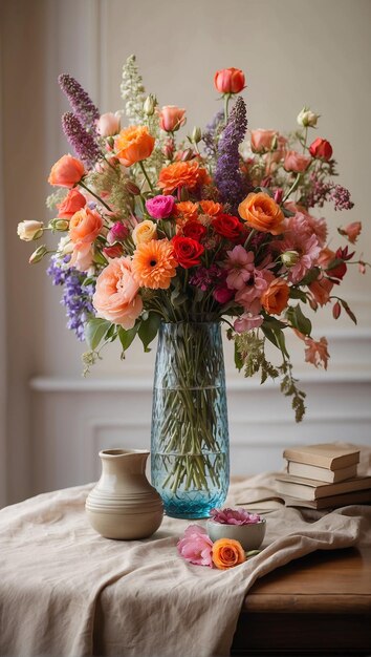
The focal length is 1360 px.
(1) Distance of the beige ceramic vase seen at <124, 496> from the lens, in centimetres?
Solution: Approx. 200.4 centimetres.
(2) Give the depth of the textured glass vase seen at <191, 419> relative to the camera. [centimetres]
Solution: Approx. 215.2 centimetres.
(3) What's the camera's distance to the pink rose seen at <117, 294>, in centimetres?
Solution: Approx. 203.8 centimetres.
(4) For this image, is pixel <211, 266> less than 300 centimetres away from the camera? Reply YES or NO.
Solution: YES.
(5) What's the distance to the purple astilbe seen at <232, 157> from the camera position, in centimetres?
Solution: Approx. 210.7 centimetres.
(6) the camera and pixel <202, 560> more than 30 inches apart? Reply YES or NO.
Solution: YES.
